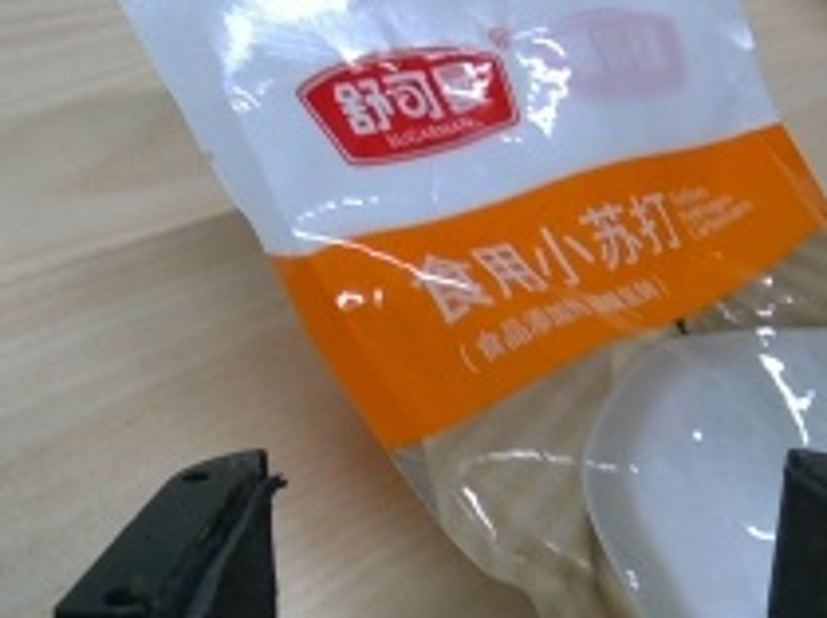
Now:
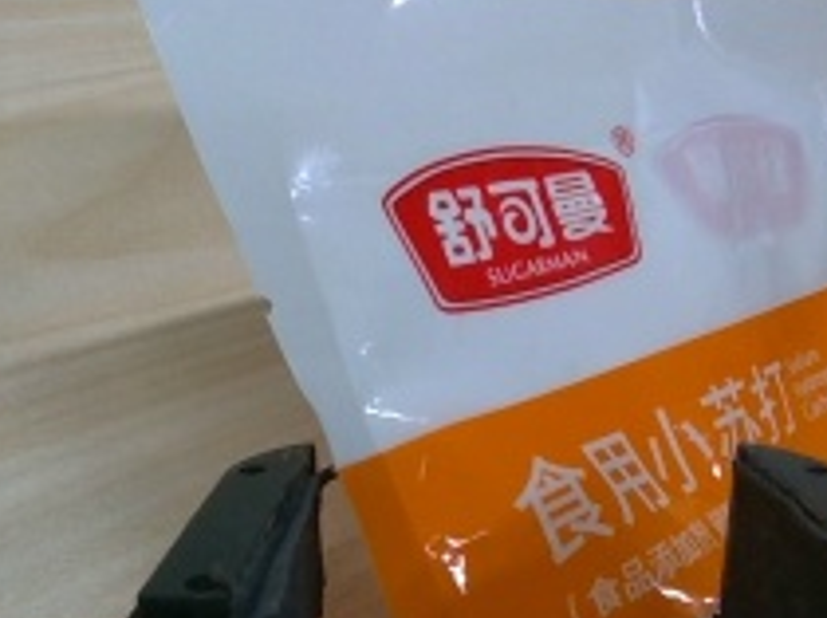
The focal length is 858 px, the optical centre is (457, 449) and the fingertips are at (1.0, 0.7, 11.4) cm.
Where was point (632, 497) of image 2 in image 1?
[512, 282]
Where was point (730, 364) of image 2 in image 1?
[607, 193]
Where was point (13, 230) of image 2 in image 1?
[62, 177]
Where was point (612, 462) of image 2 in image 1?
[498, 262]
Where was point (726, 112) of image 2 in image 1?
[594, 6]
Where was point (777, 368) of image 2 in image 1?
[659, 197]
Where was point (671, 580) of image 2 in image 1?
[545, 335]
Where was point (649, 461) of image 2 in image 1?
[533, 263]
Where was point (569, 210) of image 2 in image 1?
[454, 91]
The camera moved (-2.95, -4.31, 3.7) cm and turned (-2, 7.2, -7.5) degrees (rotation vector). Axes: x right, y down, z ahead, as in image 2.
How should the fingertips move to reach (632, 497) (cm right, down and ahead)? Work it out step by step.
In image 1: (512, 282)
Lens distortion: small
Corrected for the turn = (512, 282) rotated by (2, -7.2, 7.5) degrees = (428, 253)
Shift in y = 253 − 497 = -244 px
Pixels from centre = 253 − 449 = -196 px
Depth = (focal length × move down − pixels from centre × move ahead) ÷ shift = (858 × (-4.31) − (-196) × 3.7) ÷ (-244) = (-3697.98 − (-725.2)) ÷ (-244) = -2972.78 ÷ (-244) = 12.2 cm
Right of the camera = (x − centre x) × depth ÷ focal length = (632 − 457) × 12.2 ÷ 858 = 2.5 cm
Down from the camera = (y − centre y) × depth ÷ focal length = (497 − 449) × 12.2 ÷ 858 = 0.7 cm
Offset = (right, down, depth) − fingertips = (2.5, 0.7, 12.2) − (1.0, 0.7, 11.4) = (1.5, 0.0, 0.8) cm
Would closing now pinch that exact spot? maybe
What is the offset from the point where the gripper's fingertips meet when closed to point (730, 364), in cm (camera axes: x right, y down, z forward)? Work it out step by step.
In image 1: (607, 193)
Lens distortion: small
Corrected for the turn = (607, 193) rotated by (2, -7.2, 7.5) degrees = (533, 179)
Shift in x = 533 − 730 = -197 px
Pixels from centre = 533 − 457 = 76 px
Depth = (focal length × move right − pixels from centre × move ahead) ÷ shift = (858 × (-2.95) − 76 × 3.7) ÷ (-197) = (-2531.1 − 281.2) ÷ (-197) = -2812.3 ÷ (-197) = 14.3 cm
Right of the camera = (x − centre x) × depth ÷ focal length = (730 − 457) × 14.3 ÷ 858 = 4.5 cm
Down from the camera = (y − centre y) × depth ÷ focal length = (364 − 449) × 14.3 ÷ 858 = -1.4 cm
Offset = (right, down, depth) − fingertips = (4.5, -1.4, 14.3) − (1.0, 0.7, 11.4) = (3.5, -2.1, 2.9) cm
Would closing now pinch that exact spot? no
